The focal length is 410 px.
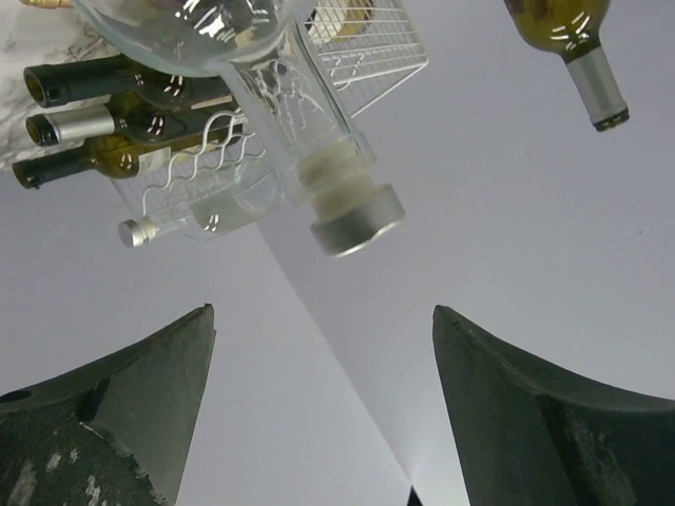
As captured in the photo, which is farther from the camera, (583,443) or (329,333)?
(329,333)

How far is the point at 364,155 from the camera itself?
0.451 feet

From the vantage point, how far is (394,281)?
81.3 centimetres

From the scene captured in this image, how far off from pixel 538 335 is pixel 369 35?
0.57 m

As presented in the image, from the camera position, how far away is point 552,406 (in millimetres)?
62

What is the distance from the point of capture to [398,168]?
72.2cm

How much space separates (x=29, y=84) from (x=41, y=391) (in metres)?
0.33

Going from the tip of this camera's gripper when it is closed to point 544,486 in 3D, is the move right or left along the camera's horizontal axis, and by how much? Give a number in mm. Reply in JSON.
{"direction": "right", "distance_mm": 40}

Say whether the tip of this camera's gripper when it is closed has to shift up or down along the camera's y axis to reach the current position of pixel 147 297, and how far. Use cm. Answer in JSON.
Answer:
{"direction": "down", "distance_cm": 4.7}

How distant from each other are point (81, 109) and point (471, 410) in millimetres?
449

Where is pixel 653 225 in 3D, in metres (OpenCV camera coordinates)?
(0.449, -0.045, 0.587)

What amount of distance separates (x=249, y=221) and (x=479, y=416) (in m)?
0.55

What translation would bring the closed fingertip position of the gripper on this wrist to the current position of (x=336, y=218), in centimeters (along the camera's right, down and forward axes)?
(0.5, -3.2, -1.3)

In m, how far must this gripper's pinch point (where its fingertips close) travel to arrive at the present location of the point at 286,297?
0.76

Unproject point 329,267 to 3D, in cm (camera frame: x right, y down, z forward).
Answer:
(-2.4, 2.3, 86.9)

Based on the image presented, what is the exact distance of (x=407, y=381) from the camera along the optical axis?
0.90 metres

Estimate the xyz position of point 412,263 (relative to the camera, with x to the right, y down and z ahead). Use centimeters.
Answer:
(13.5, 1.3, 77.9)

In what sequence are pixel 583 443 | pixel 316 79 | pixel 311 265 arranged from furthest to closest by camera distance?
pixel 311 265
pixel 316 79
pixel 583 443

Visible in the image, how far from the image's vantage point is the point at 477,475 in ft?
0.33

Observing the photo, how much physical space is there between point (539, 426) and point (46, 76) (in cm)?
37.5

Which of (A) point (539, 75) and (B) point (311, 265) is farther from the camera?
(B) point (311, 265)

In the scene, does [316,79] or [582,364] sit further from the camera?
[582,364]

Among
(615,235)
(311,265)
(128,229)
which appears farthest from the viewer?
(311,265)

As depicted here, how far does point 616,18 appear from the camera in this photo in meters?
0.52

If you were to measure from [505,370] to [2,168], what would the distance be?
2.058 ft

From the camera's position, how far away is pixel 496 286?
72.6 cm

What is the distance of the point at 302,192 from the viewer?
0.462 feet
